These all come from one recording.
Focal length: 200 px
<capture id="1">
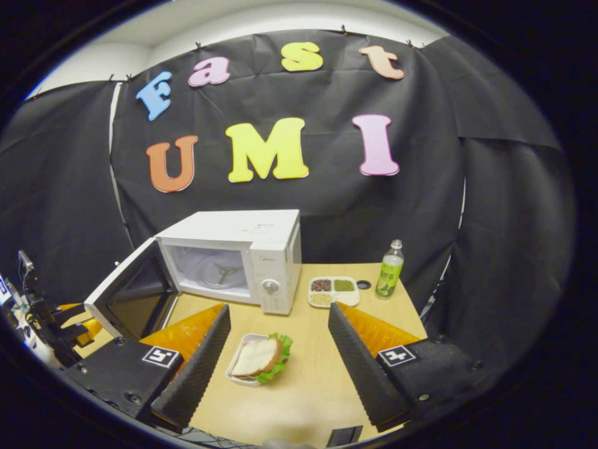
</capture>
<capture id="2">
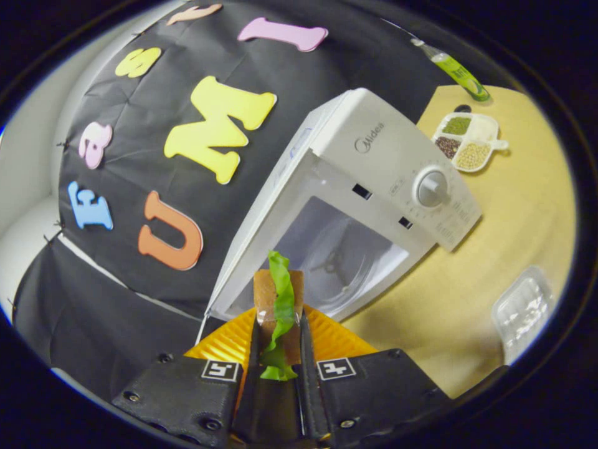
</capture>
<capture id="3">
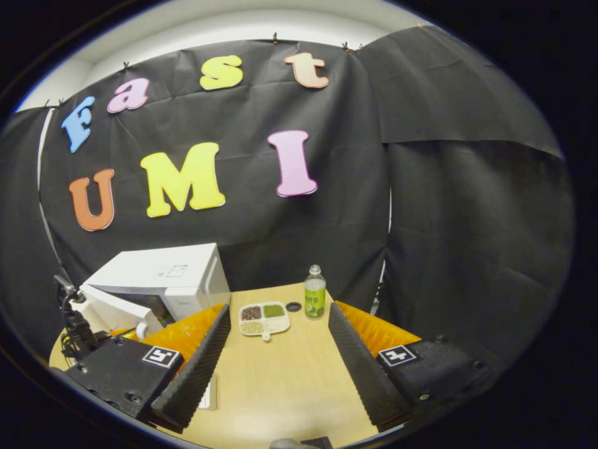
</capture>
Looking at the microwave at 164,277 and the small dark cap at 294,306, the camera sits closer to the microwave.
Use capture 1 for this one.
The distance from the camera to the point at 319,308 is 52.6cm.
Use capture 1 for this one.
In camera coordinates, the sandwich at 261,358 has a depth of 26.6cm.
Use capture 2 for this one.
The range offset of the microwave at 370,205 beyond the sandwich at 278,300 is 8.1cm.
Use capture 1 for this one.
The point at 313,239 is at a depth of 88.5cm.
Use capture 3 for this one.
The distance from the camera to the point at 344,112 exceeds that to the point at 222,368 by 42.0cm.
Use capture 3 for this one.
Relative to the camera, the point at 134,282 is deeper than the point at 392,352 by 28.3cm.
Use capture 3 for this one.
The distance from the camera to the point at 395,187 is 84.5cm.
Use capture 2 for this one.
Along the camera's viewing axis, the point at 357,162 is 14.3cm out.
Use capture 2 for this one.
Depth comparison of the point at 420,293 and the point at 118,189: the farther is the point at 118,189.
